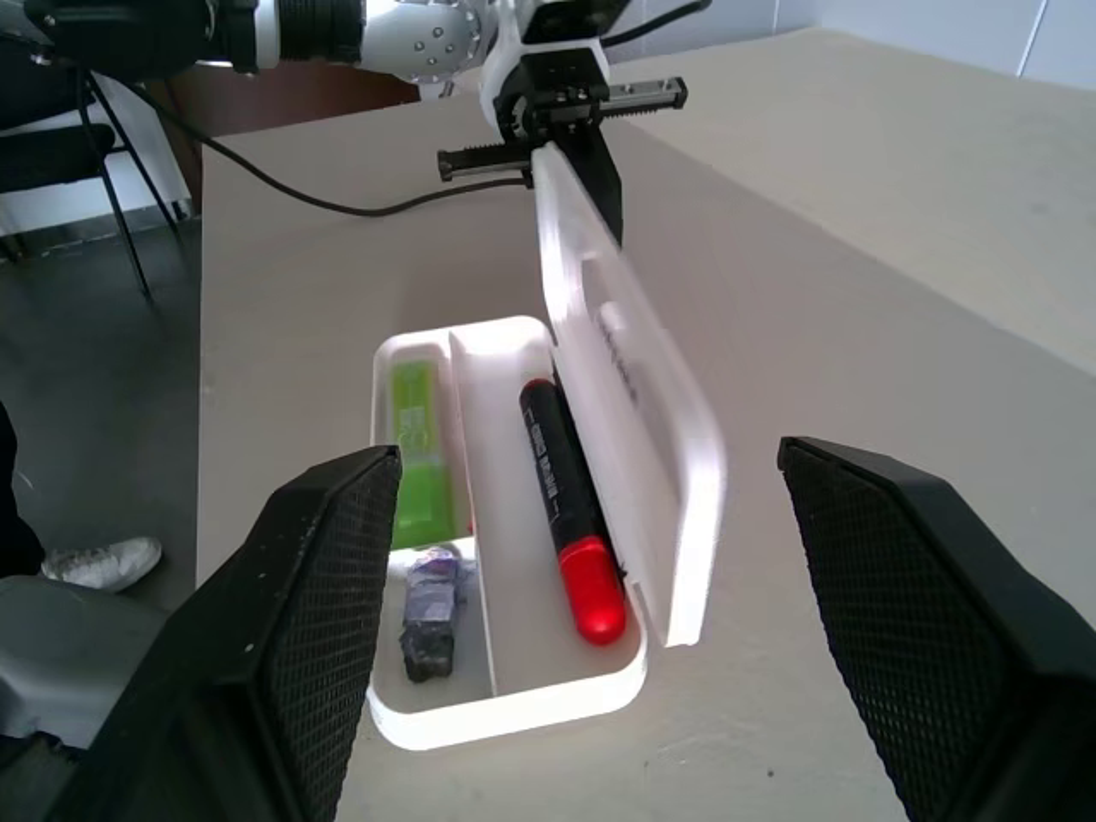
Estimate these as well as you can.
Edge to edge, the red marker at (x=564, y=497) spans 18 mm.
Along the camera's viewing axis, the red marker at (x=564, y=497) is 254 mm out.
